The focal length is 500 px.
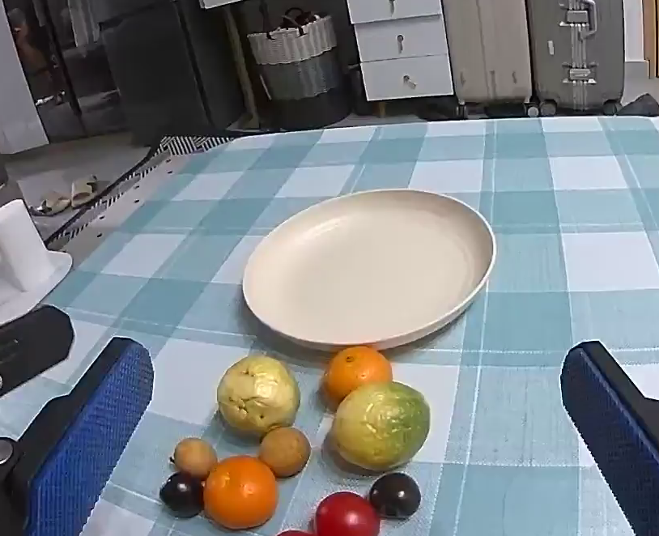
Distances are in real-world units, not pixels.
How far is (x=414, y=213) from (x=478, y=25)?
4.648 feet

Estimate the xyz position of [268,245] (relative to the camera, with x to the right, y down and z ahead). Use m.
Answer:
(-0.053, -0.019, 0.427)

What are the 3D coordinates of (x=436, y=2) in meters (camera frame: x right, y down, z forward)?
(0.371, -0.924, 1.532)

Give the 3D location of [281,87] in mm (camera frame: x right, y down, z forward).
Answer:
(-201, -723, 1913)

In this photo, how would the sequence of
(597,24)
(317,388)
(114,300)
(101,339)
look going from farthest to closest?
(597,24) > (114,300) > (101,339) > (317,388)

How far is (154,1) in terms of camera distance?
71.43 inches

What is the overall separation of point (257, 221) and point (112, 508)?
0.33m

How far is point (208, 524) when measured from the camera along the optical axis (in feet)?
0.81

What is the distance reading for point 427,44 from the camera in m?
1.65

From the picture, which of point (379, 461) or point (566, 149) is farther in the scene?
point (566, 149)

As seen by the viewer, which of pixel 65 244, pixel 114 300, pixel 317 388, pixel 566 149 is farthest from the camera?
pixel 65 244

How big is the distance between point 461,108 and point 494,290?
5.159 feet

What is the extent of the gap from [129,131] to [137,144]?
0.22 meters

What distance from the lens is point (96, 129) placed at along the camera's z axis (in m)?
2.54

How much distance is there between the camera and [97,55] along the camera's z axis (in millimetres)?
2237

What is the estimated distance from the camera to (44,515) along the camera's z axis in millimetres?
64

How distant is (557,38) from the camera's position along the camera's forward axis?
56.87 inches

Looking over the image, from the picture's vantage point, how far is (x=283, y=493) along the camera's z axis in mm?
257

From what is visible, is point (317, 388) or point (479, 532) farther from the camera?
point (317, 388)

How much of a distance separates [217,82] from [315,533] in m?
2.15

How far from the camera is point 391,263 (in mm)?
401

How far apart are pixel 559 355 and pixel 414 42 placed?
1.63 meters

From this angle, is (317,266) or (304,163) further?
(304,163)
